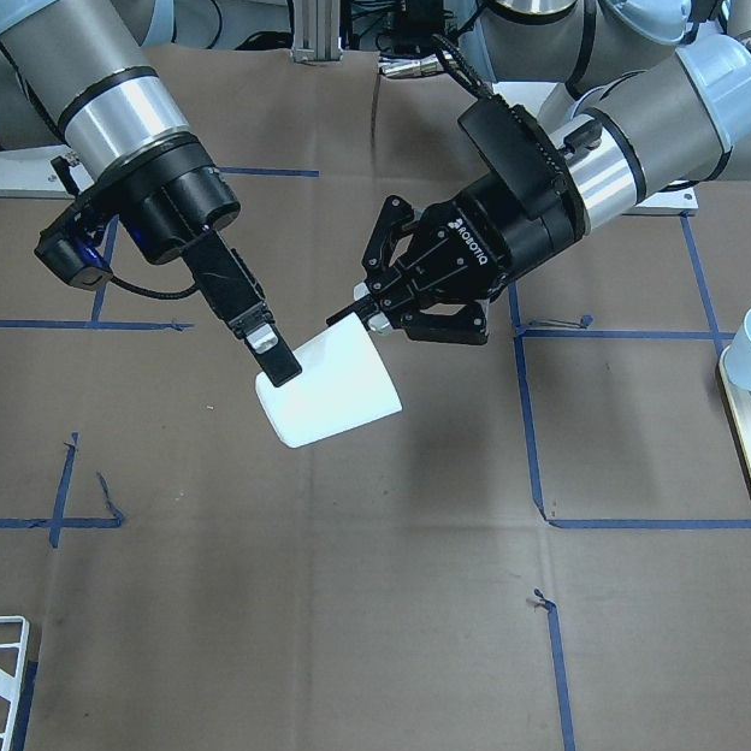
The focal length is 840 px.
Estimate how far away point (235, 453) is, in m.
0.889
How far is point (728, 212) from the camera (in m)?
1.093
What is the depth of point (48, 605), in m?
0.799
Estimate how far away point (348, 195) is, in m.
1.082
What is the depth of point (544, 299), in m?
1.004
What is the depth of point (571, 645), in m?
0.805
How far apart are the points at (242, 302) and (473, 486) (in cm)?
44.2
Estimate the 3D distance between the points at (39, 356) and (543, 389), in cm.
56.6
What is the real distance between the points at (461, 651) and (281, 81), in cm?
80.5
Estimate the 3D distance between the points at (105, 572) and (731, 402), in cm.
69.7
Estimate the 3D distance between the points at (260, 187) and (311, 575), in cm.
52.0
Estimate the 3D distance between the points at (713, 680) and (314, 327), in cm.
55.4
